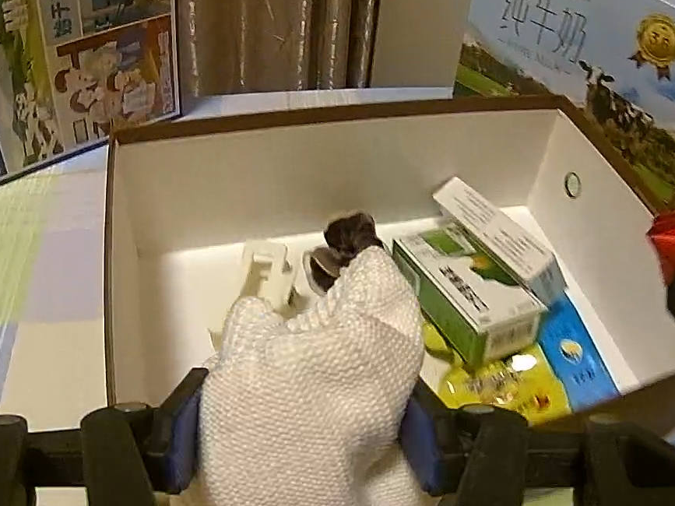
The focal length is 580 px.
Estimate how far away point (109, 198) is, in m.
0.311
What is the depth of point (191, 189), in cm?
39.9
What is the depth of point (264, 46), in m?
1.491
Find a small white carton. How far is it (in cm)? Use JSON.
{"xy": [500, 231], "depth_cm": 39.0}
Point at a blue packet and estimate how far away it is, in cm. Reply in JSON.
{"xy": [574, 356], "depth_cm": 37.8}
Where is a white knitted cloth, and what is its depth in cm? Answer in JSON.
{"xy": [314, 371], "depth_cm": 12.3}
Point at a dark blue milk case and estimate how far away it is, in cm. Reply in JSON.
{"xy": [26, 44], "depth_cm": 41.5}
